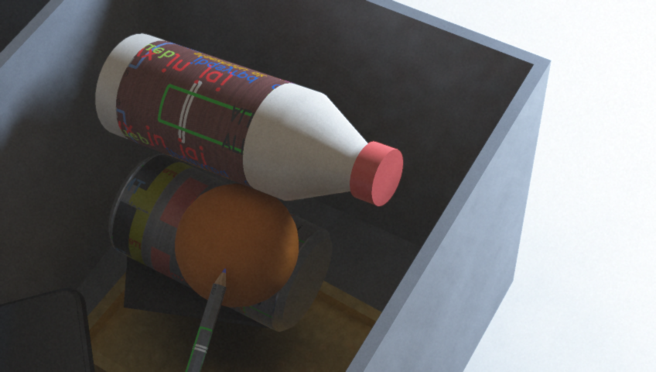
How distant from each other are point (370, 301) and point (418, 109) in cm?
15.3

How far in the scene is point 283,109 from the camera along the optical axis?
23.78 inches

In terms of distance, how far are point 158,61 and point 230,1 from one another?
0.301ft

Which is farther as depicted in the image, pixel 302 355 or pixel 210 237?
pixel 302 355

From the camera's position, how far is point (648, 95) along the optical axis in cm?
89.0

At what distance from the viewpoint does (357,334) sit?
775mm

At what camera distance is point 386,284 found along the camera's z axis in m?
0.799

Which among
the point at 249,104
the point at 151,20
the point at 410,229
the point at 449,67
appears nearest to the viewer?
the point at 249,104

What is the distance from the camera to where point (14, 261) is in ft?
2.364

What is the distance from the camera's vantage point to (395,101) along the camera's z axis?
70.7 centimetres

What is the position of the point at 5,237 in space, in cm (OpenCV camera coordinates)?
(-18.9, 3.0, 70.1)

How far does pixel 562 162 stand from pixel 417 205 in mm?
137

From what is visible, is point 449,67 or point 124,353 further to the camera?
point 124,353

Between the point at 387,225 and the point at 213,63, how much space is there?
22.5cm

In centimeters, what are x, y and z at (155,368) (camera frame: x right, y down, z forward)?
(-11.0, 11.6, 76.5)

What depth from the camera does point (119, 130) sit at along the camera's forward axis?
66.2 centimetres

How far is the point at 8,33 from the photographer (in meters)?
0.936
